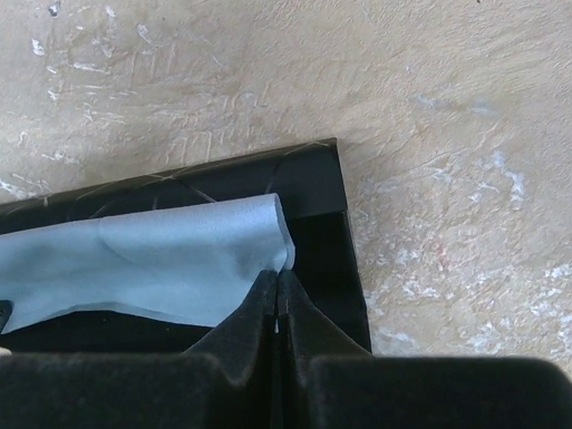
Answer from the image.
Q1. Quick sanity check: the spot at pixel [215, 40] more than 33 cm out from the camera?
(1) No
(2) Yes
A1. (1)

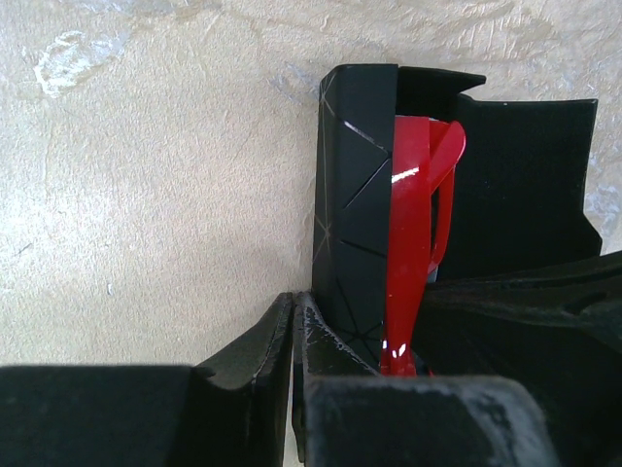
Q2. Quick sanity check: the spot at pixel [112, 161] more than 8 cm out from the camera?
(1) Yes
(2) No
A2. (1)

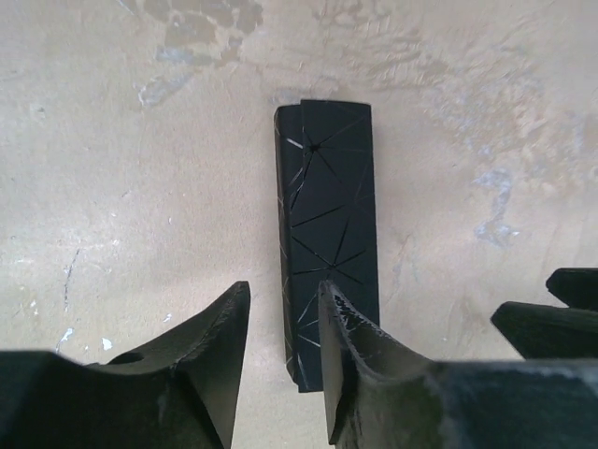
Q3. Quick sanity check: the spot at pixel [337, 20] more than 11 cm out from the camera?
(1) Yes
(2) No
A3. (1)

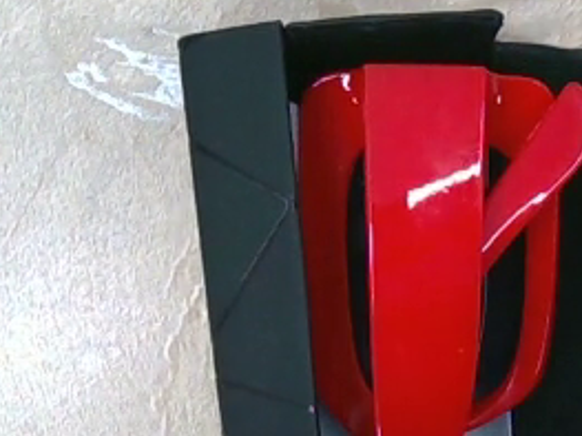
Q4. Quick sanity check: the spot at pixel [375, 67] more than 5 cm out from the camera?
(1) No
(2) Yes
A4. (2)

